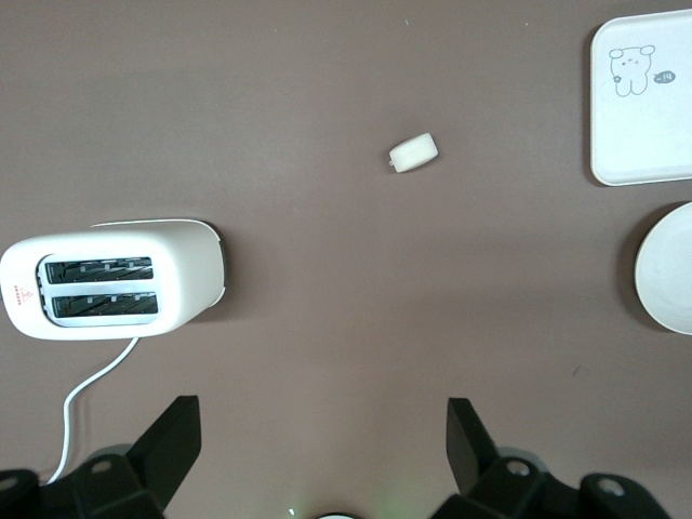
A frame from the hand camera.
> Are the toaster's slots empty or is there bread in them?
They look empty
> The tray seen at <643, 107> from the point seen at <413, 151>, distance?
330 millimetres
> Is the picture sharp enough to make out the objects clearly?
Yes, the objects are in reasonably clear focus under soft, even light.
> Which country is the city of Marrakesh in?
Marrakesh is in Morocco.
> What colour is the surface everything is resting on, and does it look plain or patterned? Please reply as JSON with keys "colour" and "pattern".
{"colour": "greyish brown", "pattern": "plain"}
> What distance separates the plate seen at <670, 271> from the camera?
611 millimetres
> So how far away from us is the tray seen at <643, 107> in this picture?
580 millimetres
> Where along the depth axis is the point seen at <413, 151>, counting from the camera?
572 millimetres
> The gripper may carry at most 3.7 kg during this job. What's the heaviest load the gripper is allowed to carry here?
3.7 kg
